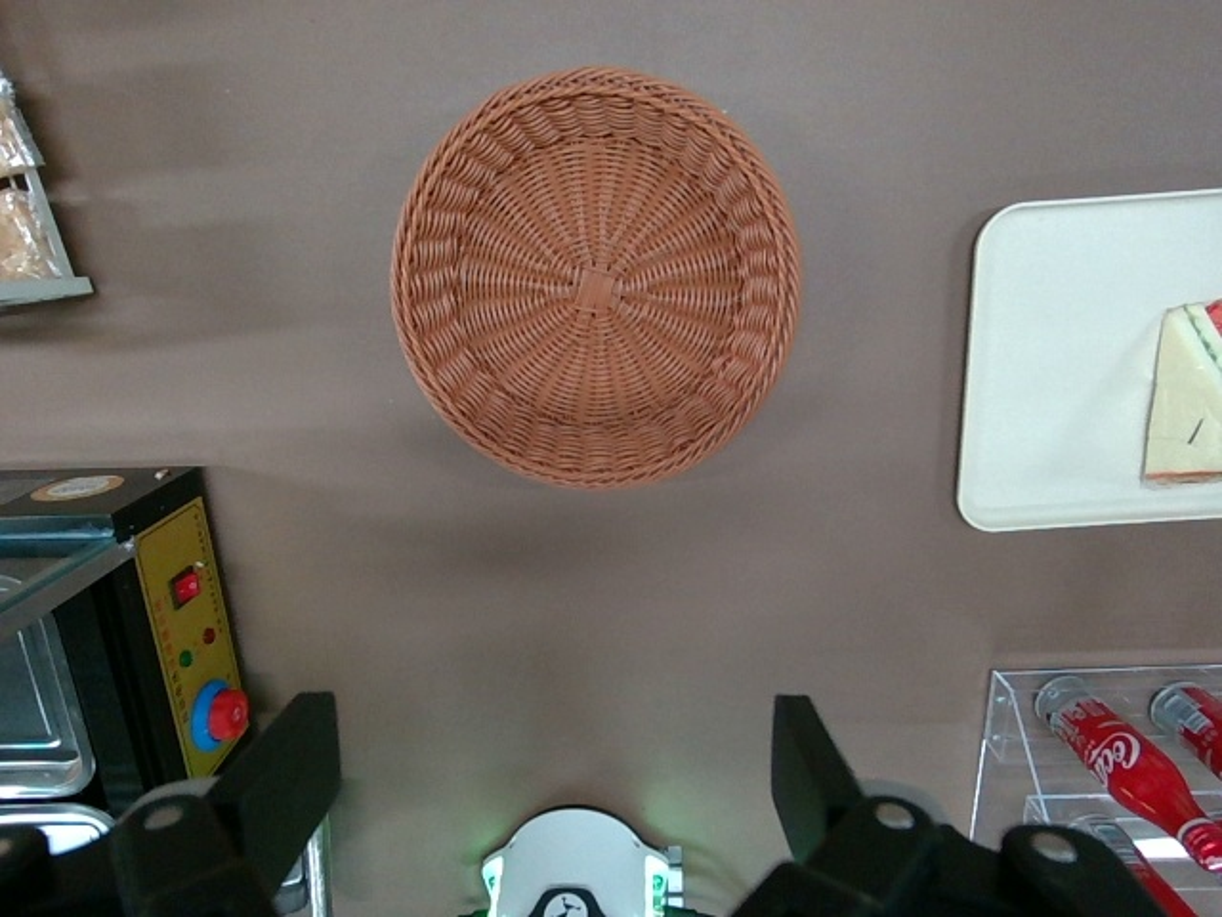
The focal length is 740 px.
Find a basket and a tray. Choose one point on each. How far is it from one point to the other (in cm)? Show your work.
Basket: pixel (596, 268), depth ~ 56.3 cm
Tray: pixel (1075, 285), depth ~ 57.4 cm
Difference in the image plane ~ 37.4 cm
Depth difference = 57.4 - 56.3 = 1.1 cm
Total distance = sqrt(difference in the image plane**2 + depth difference**2) = sqrt(37.4**2 + 1.1**2) = 37.4 cm
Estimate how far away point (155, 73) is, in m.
0.541
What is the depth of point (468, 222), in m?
0.554
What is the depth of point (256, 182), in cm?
56.2
